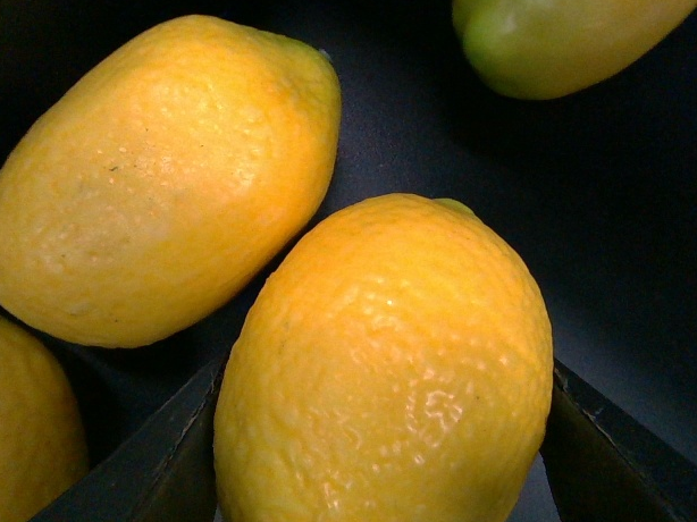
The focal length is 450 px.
<question>Which of these two is further from the camera: the pale green fruit at x=560, y=33, the dark shelf floor at x=435, y=135? Reply in plain English.</question>
<answer>Out of the pale green fruit at x=560, y=33 and the dark shelf floor at x=435, y=135, the one further from the camera is the dark shelf floor.</answer>
<question>Would you say point x=381, y=314 or point x=509, y=28 is farther from the camera? Reply in plain English.</question>
<answer>Depth comparison of point x=381, y=314 and point x=509, y=28: the farther is point x=509, y=28.</answer>
<question>camera to point x=512, y=434 longer than camera to point x=620, y=294? Yes or no?</question>
<answer>No.</answer>
<question>Find out if point x=262, y=116 is farther than 4 cm from the camera
Yes or no?</question>
<answer>Yes.</answer>
<question>Depth of point x=86, y=178 from the viewer? Reply in plain English.</question>
<answer>The distance from the camera to point x=86, y=178 is 7.5 cm.</answer>
<question>In this photo, does point x=542, y=393 lie less than 5.5 cm from the point the shot was taken from? Yes or no?</question>
<answer>No.</answer>
<question>Now find how far the dark shelf floor at x=435, y=135 is from the pale green fruit at x=560, y=33. Reply in plain English.</question>
<answer>The segment joining the pale green fruit at x=560, y=33 and the dark shelf floor at x=435, y=135 has a length of 4.2 cm.</answer>
<question>Roughly how far is point x=512, y=434 from point x=86, y=178 in the actual scene? Reply in plain English.</question>
<answer>Point x=512, y=434 and point x=86, y=178 sit about 8.0 cm from each other.</answer>
